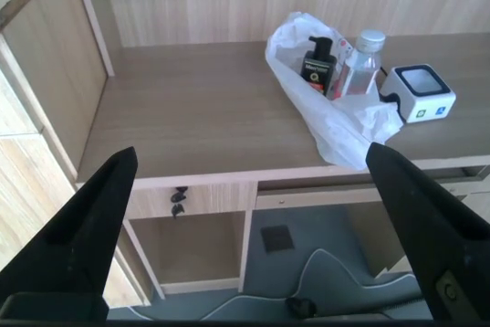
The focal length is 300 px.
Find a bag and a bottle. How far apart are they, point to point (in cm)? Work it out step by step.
Bag: pixel (355, 121), depth ~ 44.5 cm
Bottle: pixel (361, 66), depth ~ 44.5 cm
Difference across the image ~ 8.3 cm
Depth difference = 44.5 - 44.5 = 0.0 cm
Total distance = sqrt(difference across the image**2 + depth difference**2) = sqrt(8.3**2 + 0.0**2) = 8.3 cm
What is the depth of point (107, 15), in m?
0.623
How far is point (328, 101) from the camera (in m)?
0.490
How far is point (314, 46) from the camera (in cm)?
59.3
